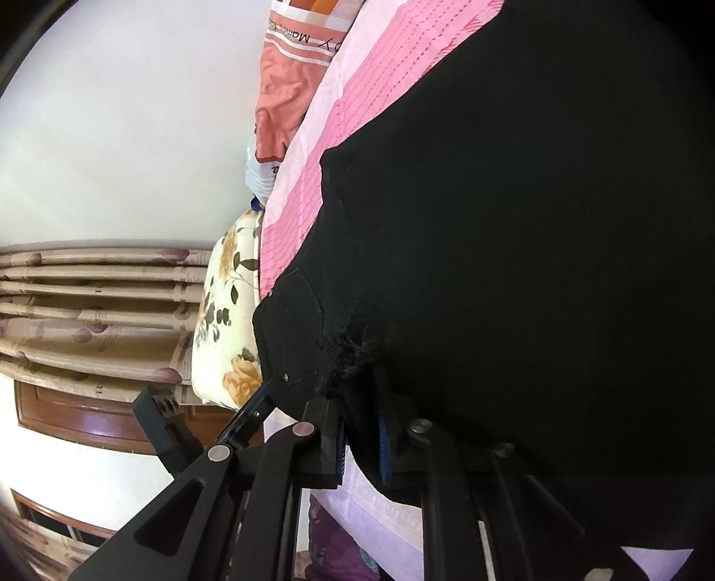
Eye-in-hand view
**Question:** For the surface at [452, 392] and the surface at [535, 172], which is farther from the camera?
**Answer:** surface at [452, 392]

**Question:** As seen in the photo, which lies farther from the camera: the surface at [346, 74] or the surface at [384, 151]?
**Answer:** surface at [346, 74]

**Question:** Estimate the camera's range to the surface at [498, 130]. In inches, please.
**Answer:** 3.2

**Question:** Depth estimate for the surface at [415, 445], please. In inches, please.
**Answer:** 3.0

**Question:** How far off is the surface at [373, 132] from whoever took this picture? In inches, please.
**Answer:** 6.3

